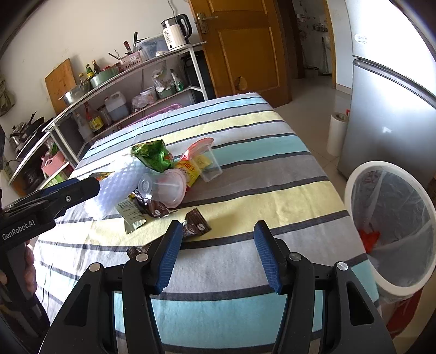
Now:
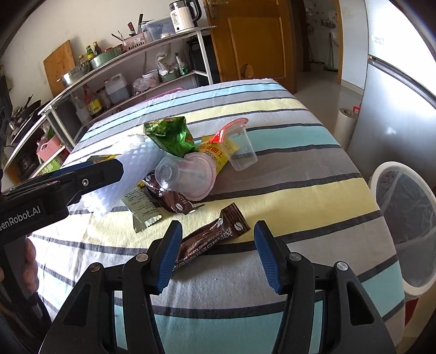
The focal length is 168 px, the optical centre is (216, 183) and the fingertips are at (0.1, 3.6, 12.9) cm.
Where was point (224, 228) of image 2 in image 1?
[188, 228]
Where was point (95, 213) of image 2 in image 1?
[94, 217]
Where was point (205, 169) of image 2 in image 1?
[178, 182]
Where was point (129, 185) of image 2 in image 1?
[121, 196]
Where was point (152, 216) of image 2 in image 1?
[138, 220]
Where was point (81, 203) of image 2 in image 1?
[85, 213]
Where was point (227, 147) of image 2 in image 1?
[199, 162]
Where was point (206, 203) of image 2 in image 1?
[180, 210]
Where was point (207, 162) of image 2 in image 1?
[180, 176]
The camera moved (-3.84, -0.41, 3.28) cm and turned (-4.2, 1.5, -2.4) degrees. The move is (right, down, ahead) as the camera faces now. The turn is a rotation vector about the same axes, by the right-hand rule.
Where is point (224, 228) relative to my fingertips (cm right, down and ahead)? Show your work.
Same point in image 1: (188, 228)
Lens distortion: small
Without the rotation = (188, 228) rotated by (4.2, -1.5, 2.4) degrees = (182, 214)
Disparity in x = 182 − 224 = -42 px
Pixels from centre = 182 − 216 = -34 px
Depth = (focal length × move right − pixels from centre × move ahead) / disparity = (168 × (-3.84) − (-34) × 3.28) / (-42) = (-645.12 − (-111.52)) / (-42) = -533.6 / (-42) = 12.7 cm
Right of the camera = (x − centre x) × depth / focal length = (224 − 216) × 12.7 / 168 = 0.6 cm
Down from the camera = (y − centre y) × depth / focal length = (228 − 183) × 12.7 / 168 = 3.4 cm
From the fingertips = (right, down, depth) − fingertips = (0.6, 3.4, 12.7) − (0.1, 3.6, 12.9) = (0.5, -0.2, -0.2) cm
Between the fingers? yes
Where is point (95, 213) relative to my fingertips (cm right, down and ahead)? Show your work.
Same point in image 1: (94, 217)
Lens distortion: too large to triangulate
Depth by eye ≈ 12.2 cm
Right of the camera ≈ -11.0 cm
Down from the camera ≈ 2.7 cm
From the fingertips = (right, down, depth) − fingertips = (-11.0, 2.7, 12.2) − (0.1, 3.6, 12.9) = (-11.1, -0.9, -0.7) cm
Between the fingers? no
